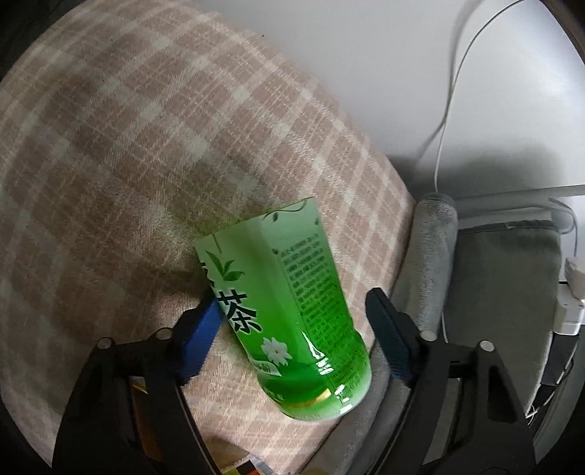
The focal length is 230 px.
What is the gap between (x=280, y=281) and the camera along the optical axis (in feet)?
0.263

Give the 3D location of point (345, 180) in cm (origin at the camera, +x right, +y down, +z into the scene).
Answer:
(4.3, -4.2, 18.2)

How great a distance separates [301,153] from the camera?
0.519ft

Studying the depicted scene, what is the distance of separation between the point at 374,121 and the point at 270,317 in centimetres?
25.7

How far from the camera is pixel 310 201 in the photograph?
0.090 metres

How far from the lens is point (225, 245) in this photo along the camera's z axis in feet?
0.261

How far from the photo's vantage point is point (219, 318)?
0.100 meters

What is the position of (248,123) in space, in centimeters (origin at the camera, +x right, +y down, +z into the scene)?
(-3.0, -7.1, 13.5)

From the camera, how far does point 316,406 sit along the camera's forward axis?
0.280 ft

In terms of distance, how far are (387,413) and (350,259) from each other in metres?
0.169

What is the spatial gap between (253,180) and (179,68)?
0.096 m

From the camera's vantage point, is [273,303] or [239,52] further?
[239,52]

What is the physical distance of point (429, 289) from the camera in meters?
0.188

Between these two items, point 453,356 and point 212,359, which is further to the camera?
point 212,359

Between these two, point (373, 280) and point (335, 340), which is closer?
point (335, 340)

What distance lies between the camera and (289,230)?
8.3 cm

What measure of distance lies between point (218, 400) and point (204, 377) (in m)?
0.023

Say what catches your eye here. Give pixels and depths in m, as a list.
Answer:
- plaid cloth (128, 146): 0.093 m
- grey cushion (435, 263): 0.196 m
- green tea cup (293, 314): 0.081 m
